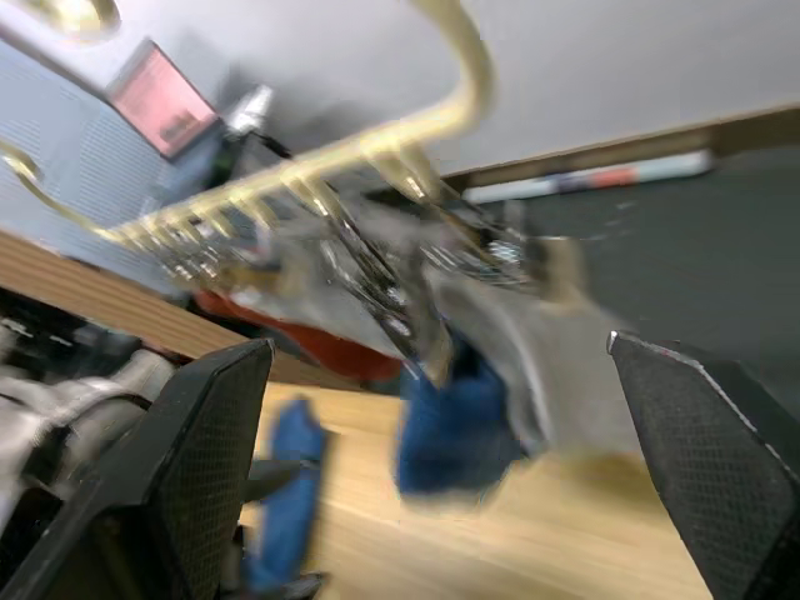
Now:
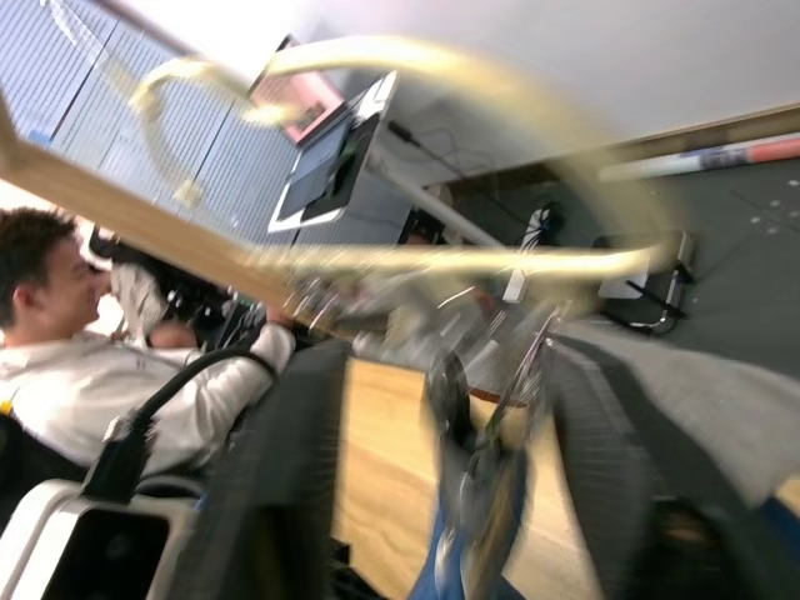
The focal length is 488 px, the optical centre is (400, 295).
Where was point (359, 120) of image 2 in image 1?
[229, 130]
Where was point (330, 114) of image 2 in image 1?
[199, 124]
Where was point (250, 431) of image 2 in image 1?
on the gripper
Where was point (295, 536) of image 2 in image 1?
on the gripper
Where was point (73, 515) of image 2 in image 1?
out of view
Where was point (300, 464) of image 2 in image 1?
on the gripper
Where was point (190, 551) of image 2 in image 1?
on the gripper
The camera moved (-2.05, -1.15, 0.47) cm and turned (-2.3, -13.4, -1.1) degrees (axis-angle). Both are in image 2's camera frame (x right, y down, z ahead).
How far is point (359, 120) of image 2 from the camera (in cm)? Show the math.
Match in image 1: (229, 130)
Lens distortion: small
With the camera's turn undone = (229, 130) rotated by (2.3, 13.4, 1.1) degrees = (351, 115)
Shift in x = 351 − 359 = -8 px, too small to triangulate
Depth ≈ 120.1 cm
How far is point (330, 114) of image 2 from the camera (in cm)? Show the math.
Match in image 1: (199, 124)
Lens distortion: small
With the camera's turn undone = (199, 124) rotated by (2.3, 13.4, 1.1) degrees = (324, 111)
Shift in x = 324 − 330 = -6 px, too small to triangulate
Depth ≈ 132.0 cm
